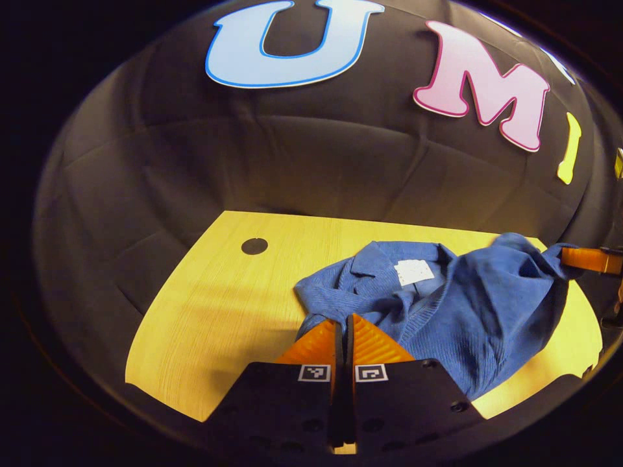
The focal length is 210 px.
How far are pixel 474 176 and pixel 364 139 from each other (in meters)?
0.283

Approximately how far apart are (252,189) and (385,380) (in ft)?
1.493

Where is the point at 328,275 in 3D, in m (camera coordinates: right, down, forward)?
(0.026, 0.080, 0.335)

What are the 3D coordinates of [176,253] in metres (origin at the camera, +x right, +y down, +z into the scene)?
(-0.465, 0.073, 0.597)

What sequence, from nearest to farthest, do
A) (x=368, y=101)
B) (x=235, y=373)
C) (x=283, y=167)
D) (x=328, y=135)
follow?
(x=235, y=373) → (x=368, y=101) → (x=328, y=135) → (x=283, y=167)

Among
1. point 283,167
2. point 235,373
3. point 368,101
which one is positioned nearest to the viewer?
point 235,373

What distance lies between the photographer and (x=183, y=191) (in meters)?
0.440

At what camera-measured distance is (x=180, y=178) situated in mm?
410

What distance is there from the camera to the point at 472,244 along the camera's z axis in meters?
0.425

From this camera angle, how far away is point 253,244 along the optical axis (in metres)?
0.432

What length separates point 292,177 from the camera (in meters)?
0.417

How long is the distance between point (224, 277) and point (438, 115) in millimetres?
526

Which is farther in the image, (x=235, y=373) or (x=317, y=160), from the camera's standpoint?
(x=317, y=160)

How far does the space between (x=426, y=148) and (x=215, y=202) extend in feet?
1.608

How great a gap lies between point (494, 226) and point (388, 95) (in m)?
0.519

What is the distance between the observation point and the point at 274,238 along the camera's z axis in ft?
1.476

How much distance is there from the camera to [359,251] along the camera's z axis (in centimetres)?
41.3

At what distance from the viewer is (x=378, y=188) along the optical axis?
16.43 inches

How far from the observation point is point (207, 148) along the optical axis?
0.359 m

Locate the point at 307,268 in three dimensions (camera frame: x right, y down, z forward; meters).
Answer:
(-0.009, 0.073, 0.375)

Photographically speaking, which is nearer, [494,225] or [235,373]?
[235,373]

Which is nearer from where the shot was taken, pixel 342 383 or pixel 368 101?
pixel 342 383

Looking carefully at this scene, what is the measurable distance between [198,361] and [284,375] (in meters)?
0.254
